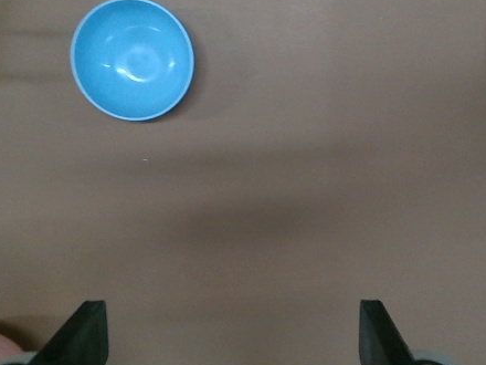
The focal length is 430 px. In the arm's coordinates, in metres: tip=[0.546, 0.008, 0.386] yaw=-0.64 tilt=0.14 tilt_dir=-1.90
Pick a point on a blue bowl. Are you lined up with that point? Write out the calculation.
Blue bowl: at (131, 49)
Spot straight below the gripper: (240, 128)
Gap right in the image ≈ -0.127 m
Gap up in the image ≈ 0.102 m
Image right, in the arm's axes = (cos(yaw), sin(yaw)) = (cos(-0.64), sin(-0.64)) = (0.802, -0.597)
Image up, in the arm's axes = (-sin(yaw), cos(yaw)) = (0.597, 0.802)
Move = gap right × image right + gap up × image up = -0.127 × (0.802, -0.597) + 0.102 × (0.597, 0.802) = (-0.041, 0.158) m
New position = tip + move = (0.546, 0.008) + (-0.041, 0.158) = (0.505, 0.166) m
Length of the move = √((-0.041)² + 0.158²) = 0.163 m
Lined up (within 0.02 m)? 0.163 ≥ 0.02, so no
